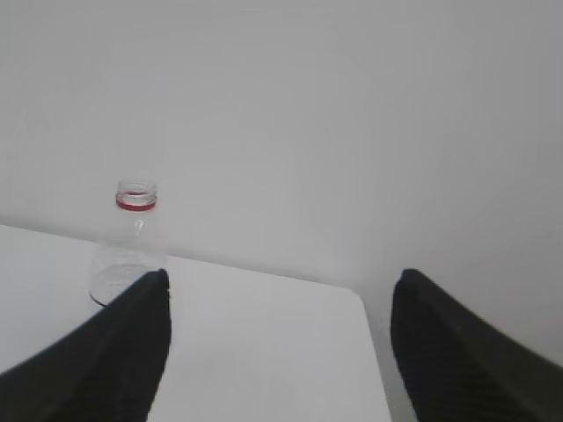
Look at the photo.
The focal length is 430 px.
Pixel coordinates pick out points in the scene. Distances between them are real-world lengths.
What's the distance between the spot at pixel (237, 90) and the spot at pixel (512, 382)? Approximately 503 millimetres.
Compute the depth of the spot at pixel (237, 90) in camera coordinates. Around 537 millimetres.
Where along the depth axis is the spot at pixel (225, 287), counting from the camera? Maybe 610 millimetres.
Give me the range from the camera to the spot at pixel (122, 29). 504 millimetres, roughly.
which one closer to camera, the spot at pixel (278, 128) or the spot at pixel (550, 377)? The spot at pixel (550, 377) is nearer.
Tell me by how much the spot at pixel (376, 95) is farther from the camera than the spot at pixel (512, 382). Around 462 millimetres deeper.
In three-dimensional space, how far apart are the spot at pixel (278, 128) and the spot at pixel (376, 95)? I get 130 millimetres.
